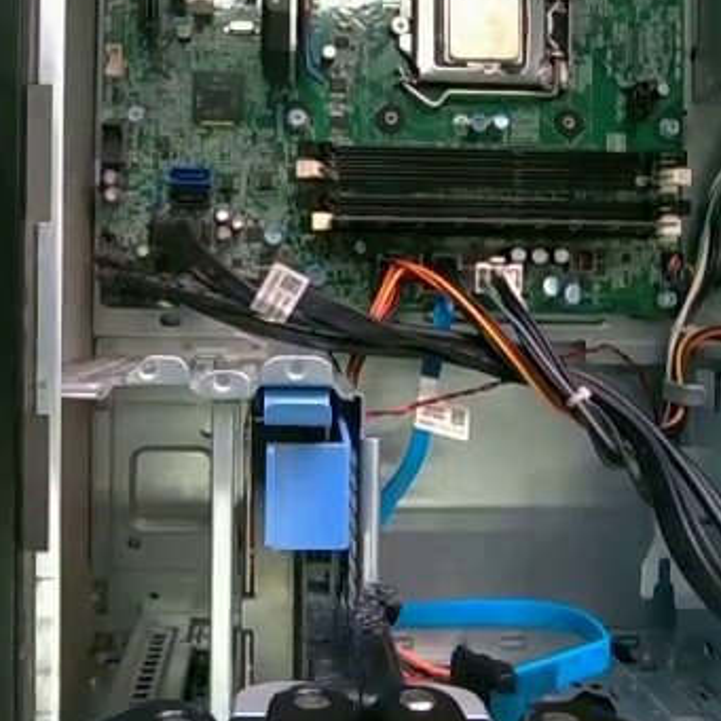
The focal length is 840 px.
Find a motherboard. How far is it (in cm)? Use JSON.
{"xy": [394, 13], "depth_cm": 34.5}
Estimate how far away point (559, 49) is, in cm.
34.6
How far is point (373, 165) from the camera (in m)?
0.338
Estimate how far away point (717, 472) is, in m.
0.295
